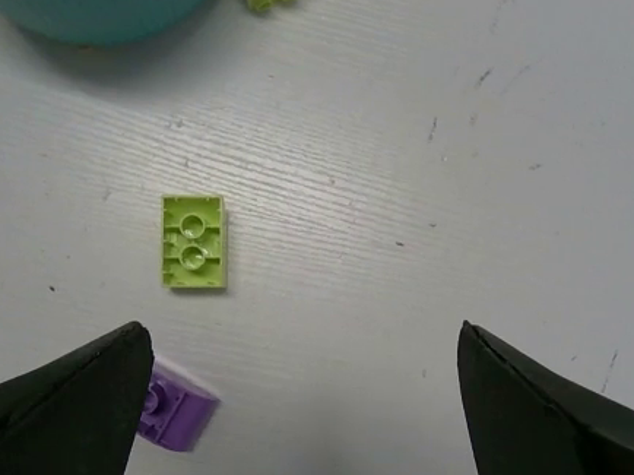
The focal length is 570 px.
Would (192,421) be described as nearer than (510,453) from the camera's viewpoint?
No

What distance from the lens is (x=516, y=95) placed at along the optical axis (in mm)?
336

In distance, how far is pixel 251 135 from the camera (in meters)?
0.325

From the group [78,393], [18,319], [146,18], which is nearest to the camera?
[78,393]

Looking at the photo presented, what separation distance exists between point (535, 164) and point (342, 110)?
0.116 m

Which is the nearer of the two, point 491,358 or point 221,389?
point 491,358

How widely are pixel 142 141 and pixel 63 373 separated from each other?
0.235m

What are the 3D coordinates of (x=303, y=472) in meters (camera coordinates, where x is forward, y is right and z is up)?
(0.308, -0.008, -0.130)

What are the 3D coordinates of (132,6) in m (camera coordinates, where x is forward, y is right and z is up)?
(0.269, -0.084, 0.105)

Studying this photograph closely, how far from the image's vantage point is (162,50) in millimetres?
327

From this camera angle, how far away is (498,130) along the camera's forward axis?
0.333m

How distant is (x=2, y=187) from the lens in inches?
12.41

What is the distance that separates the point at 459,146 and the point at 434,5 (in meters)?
0.084

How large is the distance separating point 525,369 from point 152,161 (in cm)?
25.8

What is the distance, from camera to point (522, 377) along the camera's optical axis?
0.340 feet

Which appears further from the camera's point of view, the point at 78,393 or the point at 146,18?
the point at 146,18

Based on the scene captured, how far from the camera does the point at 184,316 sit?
314 mm

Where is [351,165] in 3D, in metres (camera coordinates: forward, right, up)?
(0.326, 0.019, 0.040)

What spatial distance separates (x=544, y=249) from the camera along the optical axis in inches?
12.90

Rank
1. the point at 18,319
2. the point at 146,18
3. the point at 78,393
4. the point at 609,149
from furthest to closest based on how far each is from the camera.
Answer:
the point at 609,149, the point at 18,319, the point at 146,18, the point at 78,393

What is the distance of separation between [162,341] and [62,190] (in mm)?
99

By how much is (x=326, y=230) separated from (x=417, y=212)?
0.172ft

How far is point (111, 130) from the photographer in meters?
0.321
